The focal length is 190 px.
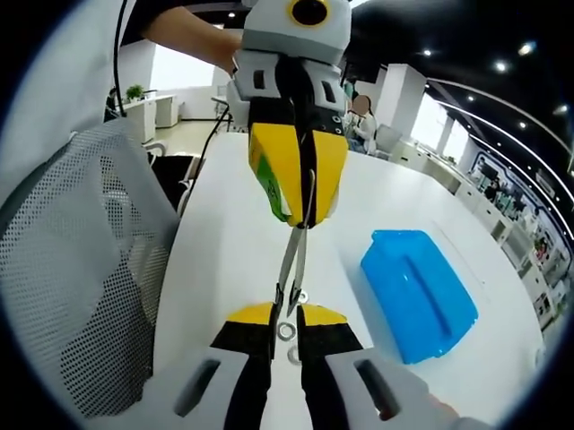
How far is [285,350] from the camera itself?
0.446ft

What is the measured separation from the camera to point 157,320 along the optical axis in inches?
4.85

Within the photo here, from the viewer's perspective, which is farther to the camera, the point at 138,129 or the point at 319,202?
the point at 138,129

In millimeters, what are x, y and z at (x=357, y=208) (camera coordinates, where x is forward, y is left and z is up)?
(356, -135, 22)

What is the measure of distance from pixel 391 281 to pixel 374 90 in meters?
4.916

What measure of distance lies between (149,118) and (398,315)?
11.741ft

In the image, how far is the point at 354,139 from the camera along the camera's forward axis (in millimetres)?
2045

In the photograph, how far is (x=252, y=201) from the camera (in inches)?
11.79

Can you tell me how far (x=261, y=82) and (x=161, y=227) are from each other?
208 mm

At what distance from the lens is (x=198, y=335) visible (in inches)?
5.02

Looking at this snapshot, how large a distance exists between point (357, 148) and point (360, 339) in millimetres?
2220

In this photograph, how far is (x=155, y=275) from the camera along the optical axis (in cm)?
17.7

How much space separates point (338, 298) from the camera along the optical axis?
7.48 inches

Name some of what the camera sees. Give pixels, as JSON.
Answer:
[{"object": "steel tweezers", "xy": [292, 255]}, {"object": "mesh chair", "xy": [89, 268]}]

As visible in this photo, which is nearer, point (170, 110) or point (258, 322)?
point (258, 322)

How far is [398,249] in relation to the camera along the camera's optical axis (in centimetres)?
24.8

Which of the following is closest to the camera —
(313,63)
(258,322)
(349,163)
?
(258,322)

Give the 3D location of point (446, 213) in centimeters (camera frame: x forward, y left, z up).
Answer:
(49.4, -55.0, 2.1)
